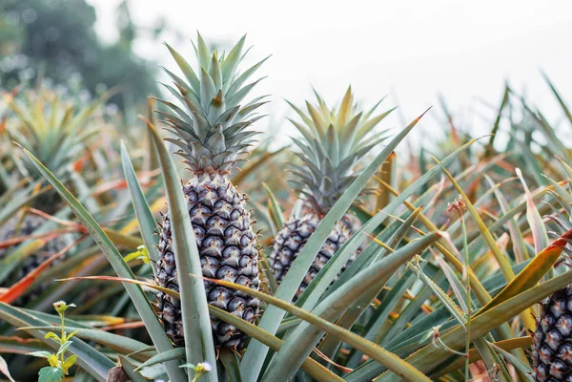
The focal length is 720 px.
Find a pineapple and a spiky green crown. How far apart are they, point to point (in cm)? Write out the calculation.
Pineapple: at (214, 189), depth ≈ 76.6 cm
Spiky green crown: at (212, 108), depth ≈ 76.1 cm
Gap across the image ≈ 8.6 cm
Depth gap = 76.6 - 76.1 = 0.5 cm
Distance = √(gap across the image² + depth gap²) = √(8.6² + 0.5²) = 8.6 cm
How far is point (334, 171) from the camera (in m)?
0.919
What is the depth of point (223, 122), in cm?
77.6
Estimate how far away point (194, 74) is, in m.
0.776
